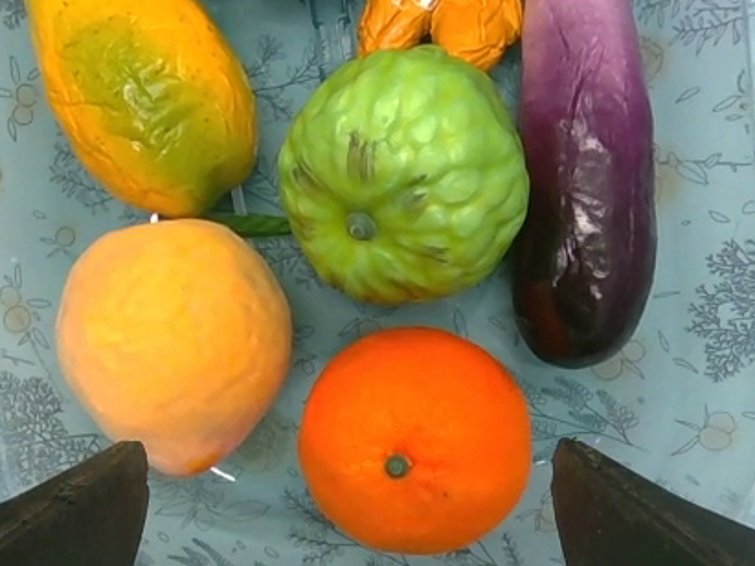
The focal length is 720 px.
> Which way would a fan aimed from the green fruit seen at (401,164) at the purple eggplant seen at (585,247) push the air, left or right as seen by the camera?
right
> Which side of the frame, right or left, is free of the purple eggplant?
left
